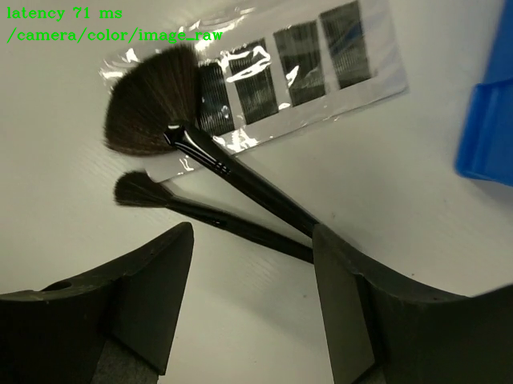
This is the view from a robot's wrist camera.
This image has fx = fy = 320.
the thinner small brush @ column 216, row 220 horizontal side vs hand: left
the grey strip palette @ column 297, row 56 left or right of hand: right
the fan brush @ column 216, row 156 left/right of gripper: left
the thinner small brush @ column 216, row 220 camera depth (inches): 8.1
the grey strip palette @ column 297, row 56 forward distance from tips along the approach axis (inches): 3.9
